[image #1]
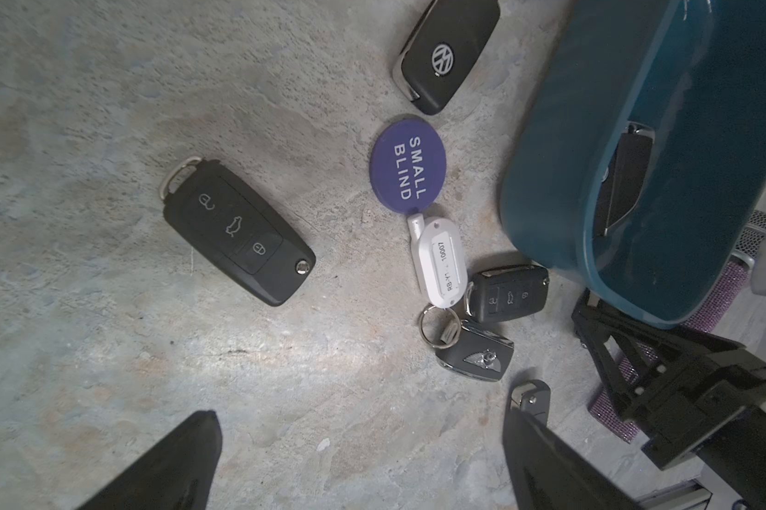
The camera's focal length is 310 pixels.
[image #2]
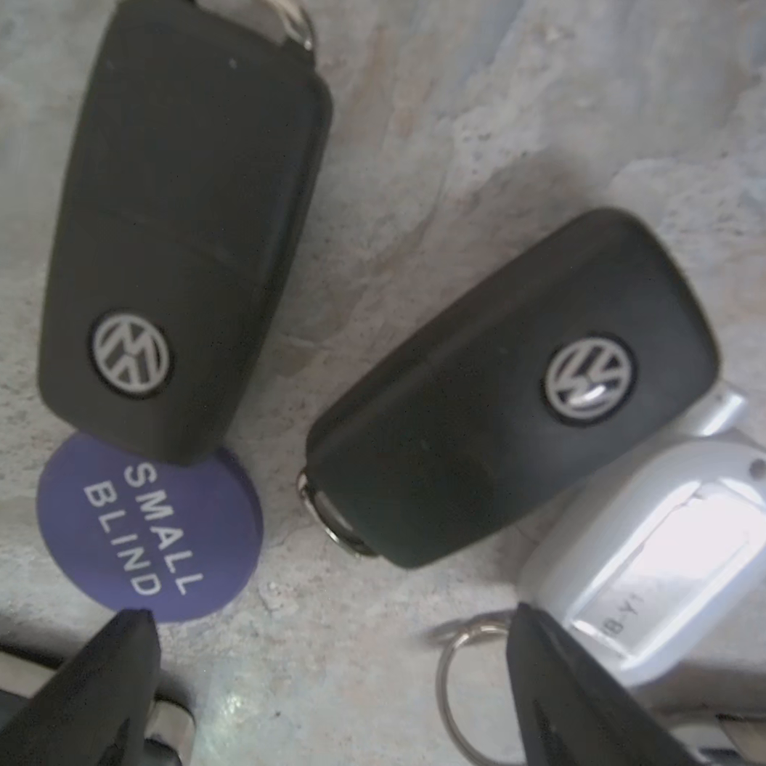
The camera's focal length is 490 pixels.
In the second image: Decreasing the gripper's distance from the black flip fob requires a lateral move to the right.
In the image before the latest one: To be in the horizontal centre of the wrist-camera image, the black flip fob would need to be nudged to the right.
